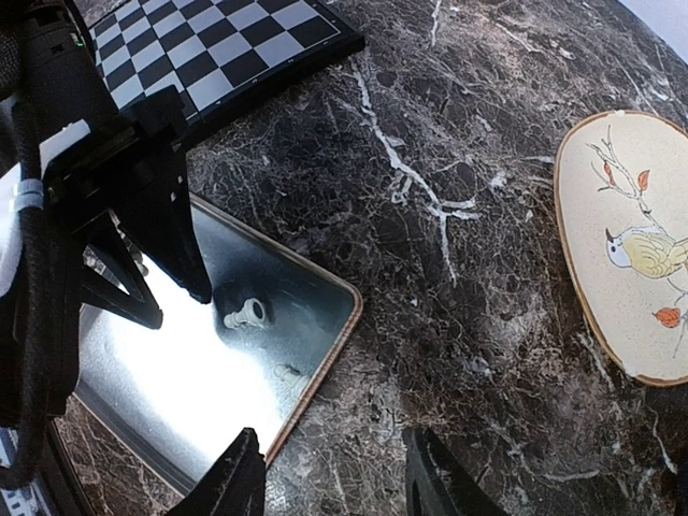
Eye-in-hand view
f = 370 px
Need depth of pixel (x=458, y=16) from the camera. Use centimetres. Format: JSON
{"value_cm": 27.0}

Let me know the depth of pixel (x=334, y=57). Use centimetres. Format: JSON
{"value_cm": 26.1}

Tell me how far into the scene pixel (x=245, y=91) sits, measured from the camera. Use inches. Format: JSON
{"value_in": 9.9}

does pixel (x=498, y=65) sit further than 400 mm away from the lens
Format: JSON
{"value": false}

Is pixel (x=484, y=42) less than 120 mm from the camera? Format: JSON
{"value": false}

